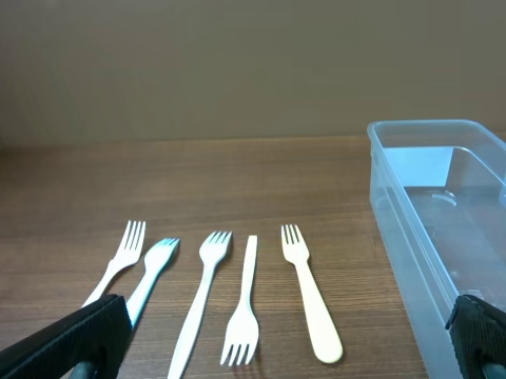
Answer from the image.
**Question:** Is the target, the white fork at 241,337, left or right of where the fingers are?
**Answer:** Left.

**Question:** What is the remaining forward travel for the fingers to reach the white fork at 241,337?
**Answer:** 12.5 centimetres.

